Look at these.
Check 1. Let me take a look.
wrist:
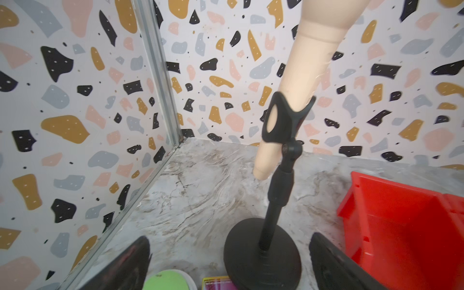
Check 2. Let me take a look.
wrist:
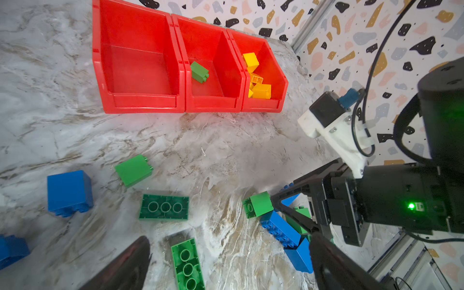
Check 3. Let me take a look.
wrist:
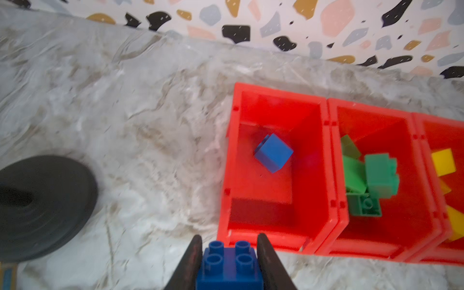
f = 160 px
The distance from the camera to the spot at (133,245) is 0.206 m.
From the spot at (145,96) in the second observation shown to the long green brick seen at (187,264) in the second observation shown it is 0.238 m.
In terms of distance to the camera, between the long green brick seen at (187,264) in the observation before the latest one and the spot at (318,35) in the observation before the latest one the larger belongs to the spot at (318,35) in the observation before the latest one.
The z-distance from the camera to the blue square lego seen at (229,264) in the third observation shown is 0.080 m.
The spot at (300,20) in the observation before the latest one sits 0.621 m from the camera.
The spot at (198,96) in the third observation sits 0.274 m from the camera.
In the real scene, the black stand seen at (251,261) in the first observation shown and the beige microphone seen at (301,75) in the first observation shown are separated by 0.222 m, point to point.
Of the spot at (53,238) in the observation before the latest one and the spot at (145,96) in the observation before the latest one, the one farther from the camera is the spot at (145,96) in the observation before the latest one.
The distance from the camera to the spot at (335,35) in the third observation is 0.311 m.
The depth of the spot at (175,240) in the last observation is 0.213 m.
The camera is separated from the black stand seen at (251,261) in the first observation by 0.224 m.
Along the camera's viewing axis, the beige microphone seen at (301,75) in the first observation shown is 0.143 m out.
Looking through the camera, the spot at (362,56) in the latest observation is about 0.346 m away.
